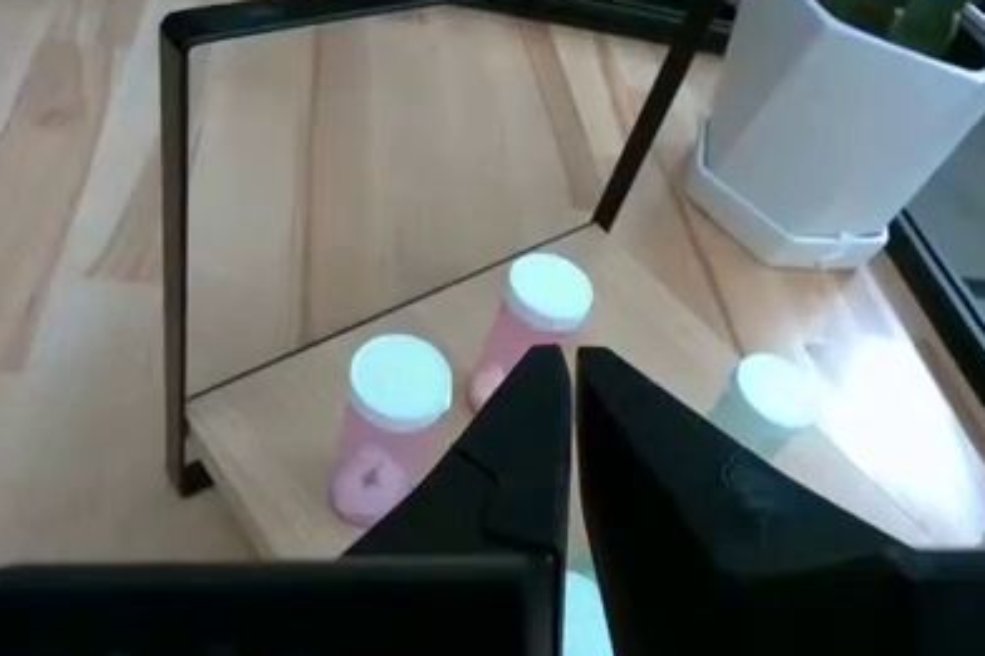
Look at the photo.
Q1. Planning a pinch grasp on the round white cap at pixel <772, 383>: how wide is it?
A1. Somewhere near 27 mm.

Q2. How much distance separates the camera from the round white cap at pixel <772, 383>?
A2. 241 mm from the camera.

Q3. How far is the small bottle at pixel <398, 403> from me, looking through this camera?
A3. Somewhere near 203 mm.

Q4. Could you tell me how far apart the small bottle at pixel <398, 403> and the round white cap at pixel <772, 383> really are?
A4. About 112 mm apart.

